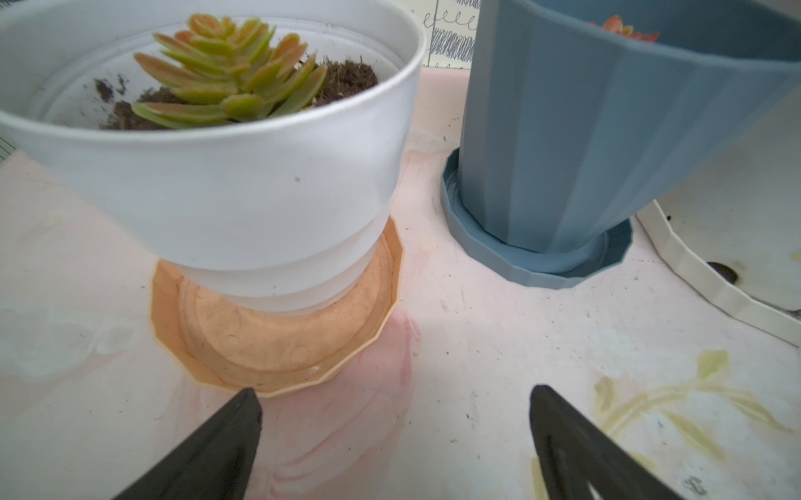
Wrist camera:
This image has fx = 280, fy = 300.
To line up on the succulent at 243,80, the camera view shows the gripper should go up.
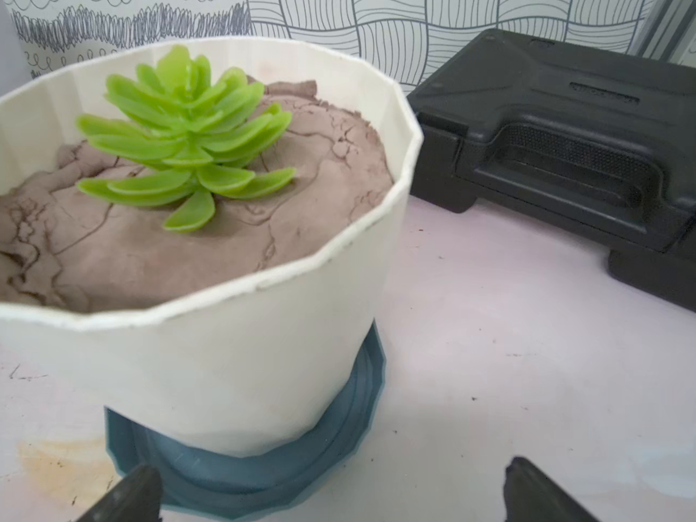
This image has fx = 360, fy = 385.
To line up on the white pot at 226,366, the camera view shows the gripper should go up.
